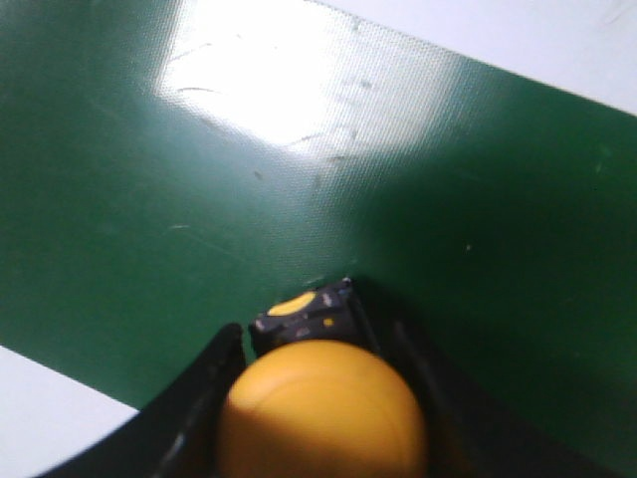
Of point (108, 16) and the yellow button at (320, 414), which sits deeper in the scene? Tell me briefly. It's point (108, 16).
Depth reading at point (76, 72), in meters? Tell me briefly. 0.161 meters, roughly.
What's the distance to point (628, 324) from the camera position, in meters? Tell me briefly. Roughly 0.144 meters from the viewpoint.
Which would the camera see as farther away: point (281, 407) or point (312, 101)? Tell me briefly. Point (312, 101) sits farther back.
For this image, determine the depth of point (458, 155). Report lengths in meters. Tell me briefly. Roughly 0.146 meters.
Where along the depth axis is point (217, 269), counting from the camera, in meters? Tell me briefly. 0.160 meters.
